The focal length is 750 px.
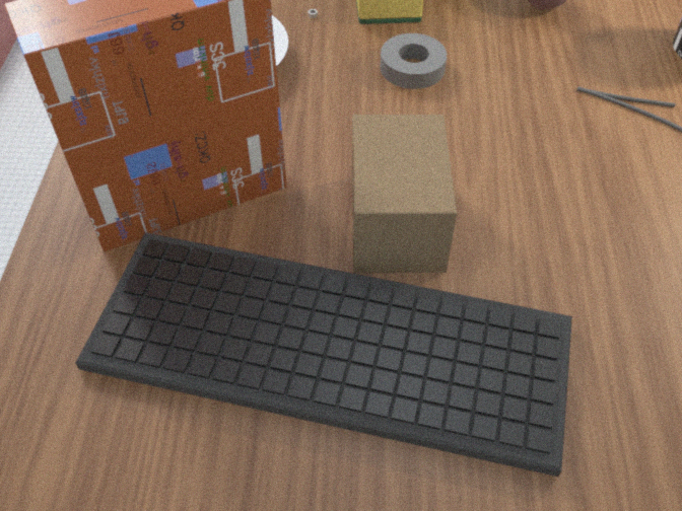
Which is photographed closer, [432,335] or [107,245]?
[432,335]

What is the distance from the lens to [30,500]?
51.1cm

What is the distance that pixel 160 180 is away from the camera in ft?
2.007

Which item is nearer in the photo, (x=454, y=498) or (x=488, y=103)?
(x=454, y=498)

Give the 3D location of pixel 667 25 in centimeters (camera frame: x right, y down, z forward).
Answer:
(36.9, -26.0, 84.1)

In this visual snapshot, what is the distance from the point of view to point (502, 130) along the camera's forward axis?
73.5cm

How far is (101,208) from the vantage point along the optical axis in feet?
1.983

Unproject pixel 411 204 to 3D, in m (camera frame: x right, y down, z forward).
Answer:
(0.054, -0.039, 0.572)

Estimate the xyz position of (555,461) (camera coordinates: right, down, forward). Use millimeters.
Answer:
(147, 141, 510)

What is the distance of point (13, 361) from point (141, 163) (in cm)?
17.9

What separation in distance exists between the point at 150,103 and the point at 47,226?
0.180 metres

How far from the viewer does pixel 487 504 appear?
50.7 centimetres

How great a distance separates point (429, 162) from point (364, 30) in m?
0.296

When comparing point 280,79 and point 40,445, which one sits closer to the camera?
point 40,445

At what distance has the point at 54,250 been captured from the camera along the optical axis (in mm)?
643

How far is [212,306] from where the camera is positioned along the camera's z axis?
58.9 cm

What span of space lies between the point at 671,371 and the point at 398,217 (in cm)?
24.0

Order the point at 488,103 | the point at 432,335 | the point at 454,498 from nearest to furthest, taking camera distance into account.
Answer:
the point at 454,498 < the point at 432,335 < the point at 488,103

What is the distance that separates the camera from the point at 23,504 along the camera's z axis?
0.509m

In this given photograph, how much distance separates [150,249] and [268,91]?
16.2 cm

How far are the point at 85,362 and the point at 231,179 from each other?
0.193 metres

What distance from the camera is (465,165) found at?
0.705 metres

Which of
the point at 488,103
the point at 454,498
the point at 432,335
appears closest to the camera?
the point at 454,498
